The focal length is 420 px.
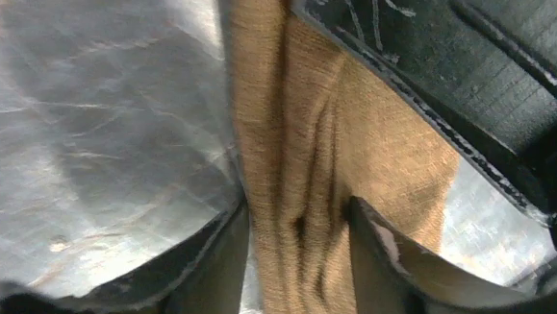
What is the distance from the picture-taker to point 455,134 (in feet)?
0.321

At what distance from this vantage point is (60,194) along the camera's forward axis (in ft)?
0.394

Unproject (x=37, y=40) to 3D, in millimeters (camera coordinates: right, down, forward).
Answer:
(-56, -27, 99)

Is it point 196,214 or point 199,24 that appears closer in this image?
point 199,24

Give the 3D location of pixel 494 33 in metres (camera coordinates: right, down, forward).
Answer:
(0.047, -0.027, 0.087)

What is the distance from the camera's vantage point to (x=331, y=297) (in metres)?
0.167

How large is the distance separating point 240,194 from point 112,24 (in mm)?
70

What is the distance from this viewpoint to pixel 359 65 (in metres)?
0.125

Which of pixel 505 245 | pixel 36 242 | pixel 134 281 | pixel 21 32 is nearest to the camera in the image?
pixel 134 281

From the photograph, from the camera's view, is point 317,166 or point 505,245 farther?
point 505,245

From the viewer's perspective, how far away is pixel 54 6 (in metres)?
0.097

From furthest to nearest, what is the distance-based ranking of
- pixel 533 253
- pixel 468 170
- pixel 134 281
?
pixel 533 253
pixel 468 170
pixel 134 281

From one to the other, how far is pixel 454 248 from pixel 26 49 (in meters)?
0.231

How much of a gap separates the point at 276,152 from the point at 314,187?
17mm

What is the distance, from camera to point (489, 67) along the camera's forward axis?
91 millimetres

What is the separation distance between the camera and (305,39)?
0.368ft

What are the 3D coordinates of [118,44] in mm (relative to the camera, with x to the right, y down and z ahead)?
(-40, -28, 107)

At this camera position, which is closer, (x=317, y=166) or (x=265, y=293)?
(x=317, y=166)

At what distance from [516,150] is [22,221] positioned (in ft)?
0.435

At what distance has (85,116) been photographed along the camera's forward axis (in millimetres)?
112

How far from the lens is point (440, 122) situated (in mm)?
99

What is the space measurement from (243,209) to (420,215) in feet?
0.270

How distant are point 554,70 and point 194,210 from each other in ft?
0.366
